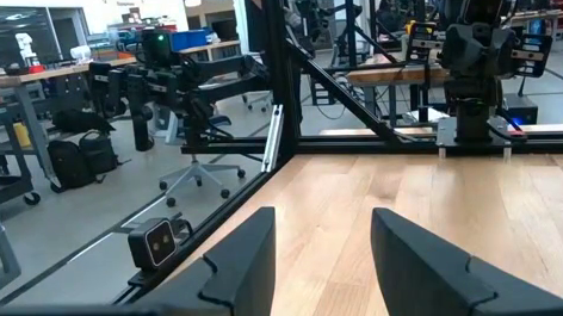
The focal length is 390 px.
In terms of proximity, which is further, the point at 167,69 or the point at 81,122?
the point at 81,122

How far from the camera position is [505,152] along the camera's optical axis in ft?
2.158

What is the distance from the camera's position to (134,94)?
77.5cm

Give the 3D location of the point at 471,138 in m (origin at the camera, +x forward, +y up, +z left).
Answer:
(0.692, 0.035, -0.345)

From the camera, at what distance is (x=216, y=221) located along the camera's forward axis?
556 mm

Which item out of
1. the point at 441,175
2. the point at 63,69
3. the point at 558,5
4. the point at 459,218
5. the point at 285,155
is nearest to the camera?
the point at 459,218

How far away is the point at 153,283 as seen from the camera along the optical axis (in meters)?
0.440

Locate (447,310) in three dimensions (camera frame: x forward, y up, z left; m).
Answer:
(0.065, -0.026, -0.029)

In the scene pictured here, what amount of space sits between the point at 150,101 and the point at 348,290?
0.591 metres

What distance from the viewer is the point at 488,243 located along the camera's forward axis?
0.425m

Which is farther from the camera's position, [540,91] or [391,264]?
[540,91]

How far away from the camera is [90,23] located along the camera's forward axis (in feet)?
16.417

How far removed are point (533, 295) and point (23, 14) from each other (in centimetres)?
577.0

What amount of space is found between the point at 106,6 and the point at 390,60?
4346 mm

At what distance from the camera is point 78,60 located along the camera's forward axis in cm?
378.4

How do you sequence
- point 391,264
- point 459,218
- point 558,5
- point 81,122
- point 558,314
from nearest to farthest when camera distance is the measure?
point 558,314 → point 391,264 → point 459,218 → point 81,122 → point 558,5

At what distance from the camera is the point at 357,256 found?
43.6 centimetres

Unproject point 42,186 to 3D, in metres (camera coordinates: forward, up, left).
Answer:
(3.616, -0.265, 2.208)

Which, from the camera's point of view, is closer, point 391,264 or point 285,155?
point 391,264

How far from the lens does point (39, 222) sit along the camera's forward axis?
2814 millimetres

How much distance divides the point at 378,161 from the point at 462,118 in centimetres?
16.7

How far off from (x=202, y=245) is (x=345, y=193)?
0.233m

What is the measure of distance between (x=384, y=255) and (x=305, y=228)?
425 millimetres
